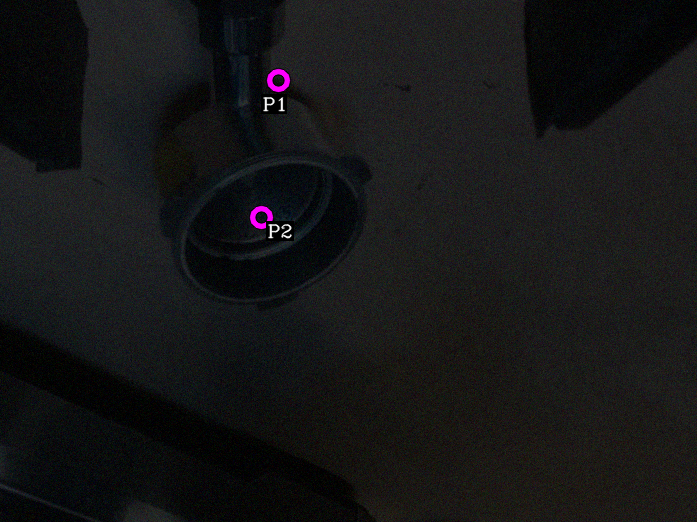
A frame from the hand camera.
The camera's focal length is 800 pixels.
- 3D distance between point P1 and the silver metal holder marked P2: 4cm
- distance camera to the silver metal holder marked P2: 25cm
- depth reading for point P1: 24cm
